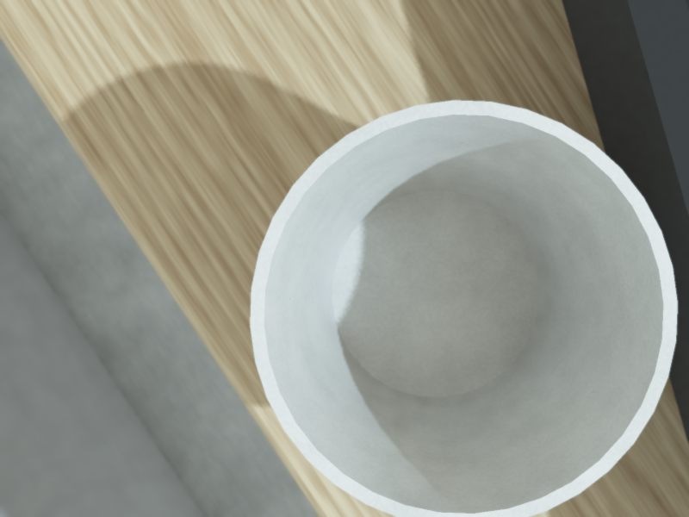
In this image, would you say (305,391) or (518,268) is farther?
(518,268)

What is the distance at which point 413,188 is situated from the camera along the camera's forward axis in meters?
0.386

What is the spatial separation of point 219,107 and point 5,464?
523 mm

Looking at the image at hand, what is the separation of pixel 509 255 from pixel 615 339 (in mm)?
70

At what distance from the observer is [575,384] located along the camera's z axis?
343mm

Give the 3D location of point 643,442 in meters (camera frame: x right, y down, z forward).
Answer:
(0.085, 0.052, 0.399)

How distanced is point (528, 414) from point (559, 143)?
8.2cm

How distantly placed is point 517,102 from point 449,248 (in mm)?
46

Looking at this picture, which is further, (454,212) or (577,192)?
(454,212)

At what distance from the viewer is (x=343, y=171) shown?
1.033 ft

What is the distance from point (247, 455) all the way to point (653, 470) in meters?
0.909

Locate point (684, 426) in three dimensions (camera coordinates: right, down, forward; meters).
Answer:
(0.096, 0.048, 0.398)

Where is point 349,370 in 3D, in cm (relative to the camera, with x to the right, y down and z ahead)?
(0.1, 3.0, 37.8)

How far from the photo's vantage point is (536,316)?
394 millimetres

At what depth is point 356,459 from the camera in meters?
0.316

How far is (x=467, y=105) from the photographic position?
0.984 feet

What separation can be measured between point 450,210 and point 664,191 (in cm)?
7.2

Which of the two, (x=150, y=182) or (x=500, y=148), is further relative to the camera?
(x=150, y=182)

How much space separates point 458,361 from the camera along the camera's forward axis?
39.5 cm

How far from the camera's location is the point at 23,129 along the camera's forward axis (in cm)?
127.7

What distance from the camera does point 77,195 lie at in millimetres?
1278
